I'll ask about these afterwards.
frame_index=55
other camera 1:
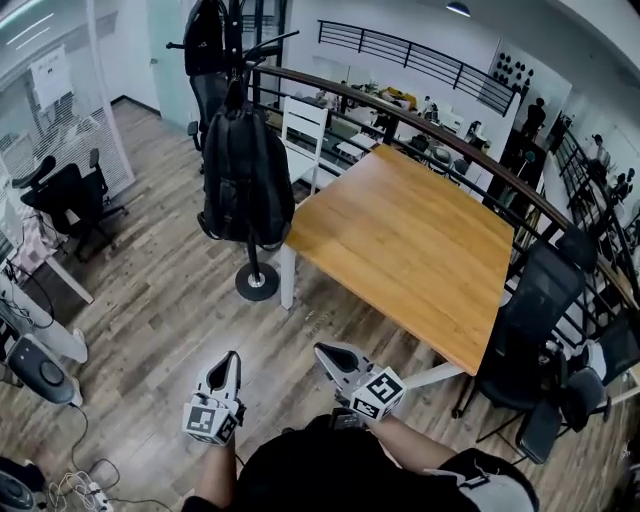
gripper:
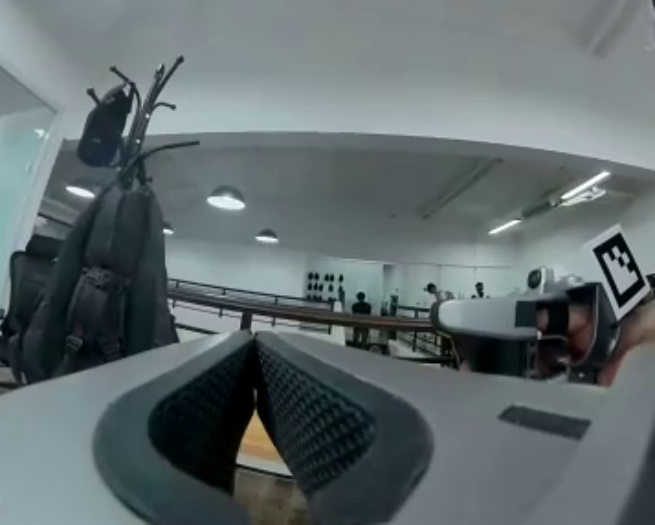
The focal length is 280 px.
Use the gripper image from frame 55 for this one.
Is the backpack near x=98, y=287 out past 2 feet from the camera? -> No
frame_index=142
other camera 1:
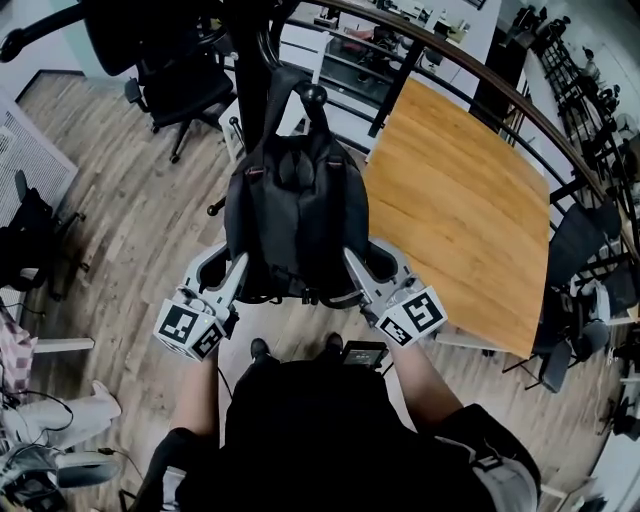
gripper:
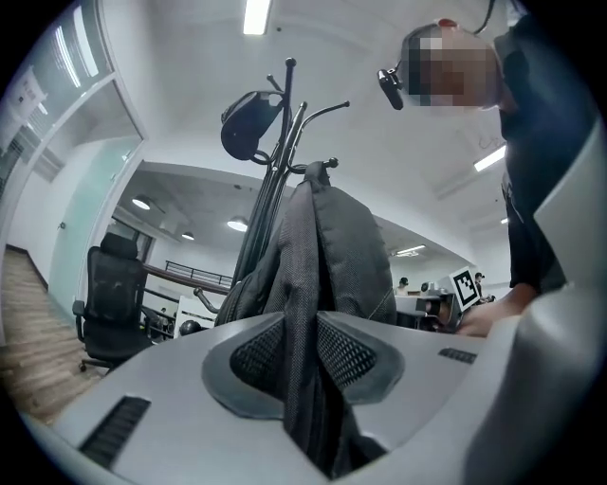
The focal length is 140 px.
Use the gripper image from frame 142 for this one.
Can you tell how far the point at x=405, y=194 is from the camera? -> Approximately 7.2 feet
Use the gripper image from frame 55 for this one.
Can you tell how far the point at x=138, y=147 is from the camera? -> Approximately 2.1 feet
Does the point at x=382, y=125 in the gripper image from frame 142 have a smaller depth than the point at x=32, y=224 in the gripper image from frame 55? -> No
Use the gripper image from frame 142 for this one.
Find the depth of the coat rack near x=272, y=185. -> Approximately 0.9 feet
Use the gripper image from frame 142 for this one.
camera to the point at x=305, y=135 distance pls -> Approximately 5.9 feet
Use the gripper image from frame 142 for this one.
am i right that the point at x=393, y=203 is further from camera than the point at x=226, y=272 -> No
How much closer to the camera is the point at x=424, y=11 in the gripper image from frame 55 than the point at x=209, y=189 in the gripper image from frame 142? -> 4.9 feet
